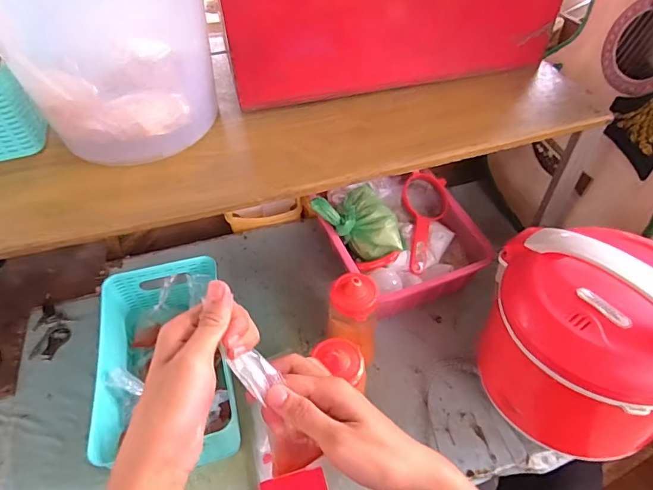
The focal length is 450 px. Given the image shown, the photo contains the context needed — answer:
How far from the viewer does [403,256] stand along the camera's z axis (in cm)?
70.3

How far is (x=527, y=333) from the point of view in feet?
1.60

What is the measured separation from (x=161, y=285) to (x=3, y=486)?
319 mm

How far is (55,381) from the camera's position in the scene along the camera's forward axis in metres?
0.68

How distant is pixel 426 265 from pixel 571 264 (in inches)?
9.20

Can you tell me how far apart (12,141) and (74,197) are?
0.12 meters

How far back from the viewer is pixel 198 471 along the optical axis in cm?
57.4

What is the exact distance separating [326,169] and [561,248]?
0.943 feet

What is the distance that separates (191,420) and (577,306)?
0.40 metres

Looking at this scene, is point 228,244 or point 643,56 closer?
point 643,56

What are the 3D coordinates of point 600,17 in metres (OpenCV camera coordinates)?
(0.386, -0.320, 0.632)

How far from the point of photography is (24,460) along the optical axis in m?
0.60

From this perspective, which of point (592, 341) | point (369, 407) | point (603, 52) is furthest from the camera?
point (603, 52)

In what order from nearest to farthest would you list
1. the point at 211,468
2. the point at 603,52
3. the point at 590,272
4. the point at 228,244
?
the point at 590,272
the point at 211,468
the point at 603,52
the point at 228,244

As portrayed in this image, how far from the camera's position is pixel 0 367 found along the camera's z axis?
2.275ft

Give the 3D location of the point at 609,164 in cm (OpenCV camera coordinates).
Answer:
(40.6, -11.5, 64.3)

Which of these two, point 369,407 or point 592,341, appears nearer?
point 369,407

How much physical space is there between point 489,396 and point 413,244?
245mm

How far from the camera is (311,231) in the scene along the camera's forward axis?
844 millimetres

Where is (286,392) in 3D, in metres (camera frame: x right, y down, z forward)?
(-0.029, 0.109, 0.333)

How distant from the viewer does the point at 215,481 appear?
1.869 feet

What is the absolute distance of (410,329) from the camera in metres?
0.71
